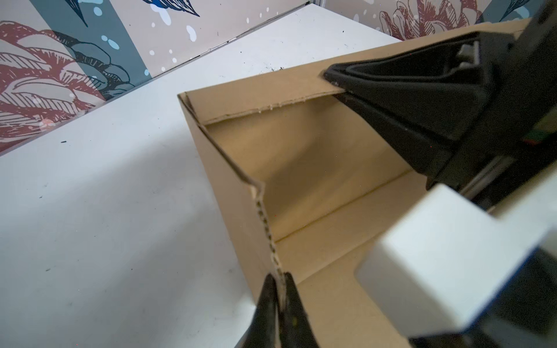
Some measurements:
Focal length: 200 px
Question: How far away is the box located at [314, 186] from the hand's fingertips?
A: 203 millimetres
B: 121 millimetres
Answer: B

